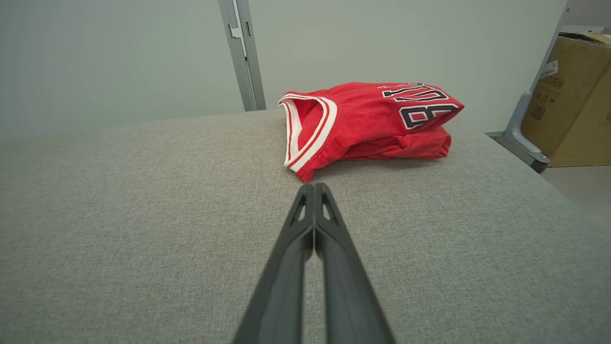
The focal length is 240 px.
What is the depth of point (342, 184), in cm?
26.4
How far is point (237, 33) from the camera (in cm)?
61.9
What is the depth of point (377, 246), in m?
0.206
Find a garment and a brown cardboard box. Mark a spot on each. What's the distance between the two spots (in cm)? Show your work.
Garment: at (357, 121), depth ~ 26.7 cm
Brown cardboard box: at (567, 117), depth ~ 78.4 cm
Offset across the image ~ 87.3 cm
Depth offset = 78.4 - 26.7 = 51.7 cm
Distance = sqrt(offset across the image**2 + depth offset**2) = sqrt(87.3**2 + 51.7**2) = 101.5 cm
